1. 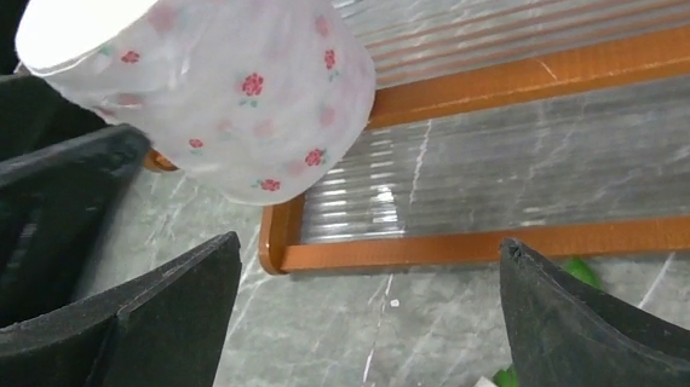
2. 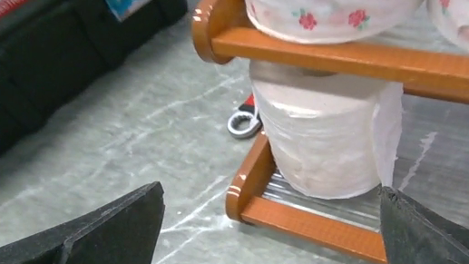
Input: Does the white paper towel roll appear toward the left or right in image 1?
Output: left
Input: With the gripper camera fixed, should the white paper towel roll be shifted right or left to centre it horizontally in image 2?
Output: left
